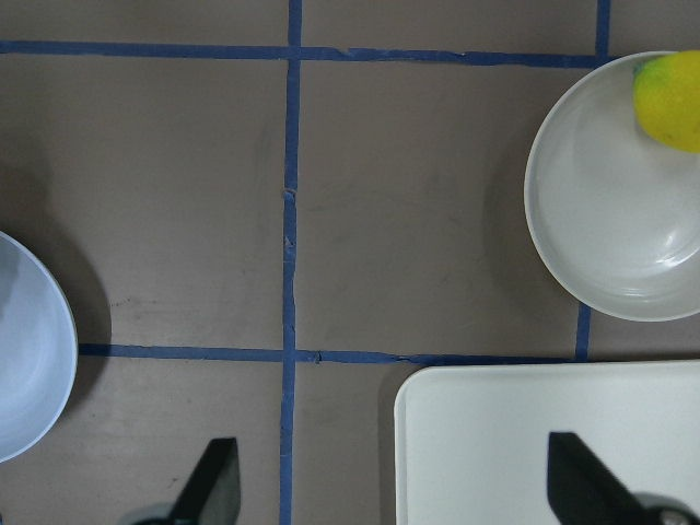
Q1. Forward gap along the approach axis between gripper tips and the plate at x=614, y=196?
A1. Around 9.8 inches to go.

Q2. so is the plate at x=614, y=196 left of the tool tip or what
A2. no

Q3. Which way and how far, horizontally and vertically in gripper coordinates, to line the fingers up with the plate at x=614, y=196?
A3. Shift 7.7 inches to the right and 3.5 inches up.

